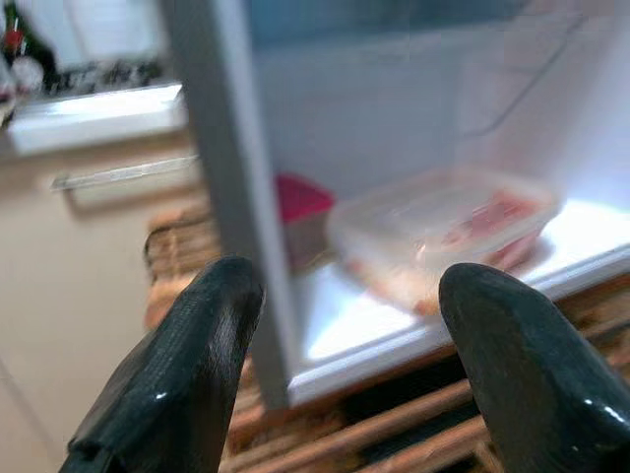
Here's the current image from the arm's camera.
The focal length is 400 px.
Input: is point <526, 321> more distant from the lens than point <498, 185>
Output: No.
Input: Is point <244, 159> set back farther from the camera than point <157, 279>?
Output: No.
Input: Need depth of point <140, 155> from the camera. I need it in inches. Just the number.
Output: 23
